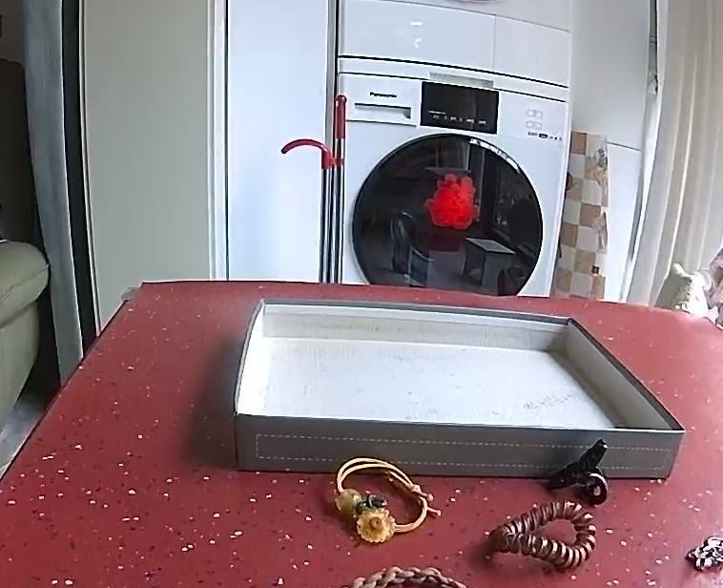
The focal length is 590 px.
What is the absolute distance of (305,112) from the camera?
1.393m

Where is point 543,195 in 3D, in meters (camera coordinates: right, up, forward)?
(0.473, 0.272, 1.480)

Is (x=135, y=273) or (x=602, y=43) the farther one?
(x=602, y=43)

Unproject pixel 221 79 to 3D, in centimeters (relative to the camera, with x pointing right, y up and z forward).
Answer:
(-27.8, 47.3, 118.9)

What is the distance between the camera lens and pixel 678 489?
33.7 centimetres

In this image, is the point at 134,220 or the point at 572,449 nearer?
the point at 572,449

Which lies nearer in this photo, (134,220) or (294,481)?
(294,481)

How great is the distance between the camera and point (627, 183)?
1653mm

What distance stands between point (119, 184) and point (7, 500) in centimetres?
93.7

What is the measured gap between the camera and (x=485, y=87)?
1380 mm

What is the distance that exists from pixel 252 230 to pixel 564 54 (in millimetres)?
929

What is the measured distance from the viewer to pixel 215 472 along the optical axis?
1.038 ft

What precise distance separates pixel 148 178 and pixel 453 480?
96.5 centimetres

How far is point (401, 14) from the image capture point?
1.314m

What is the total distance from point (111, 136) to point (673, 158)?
127.3 cm

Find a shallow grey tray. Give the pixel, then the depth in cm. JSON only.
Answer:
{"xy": [459, 446], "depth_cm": 32.5}

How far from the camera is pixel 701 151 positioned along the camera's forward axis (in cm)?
122.9

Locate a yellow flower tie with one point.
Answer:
(378, 508)

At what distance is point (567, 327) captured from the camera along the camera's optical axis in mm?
534

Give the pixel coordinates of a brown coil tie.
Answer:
(545,532)
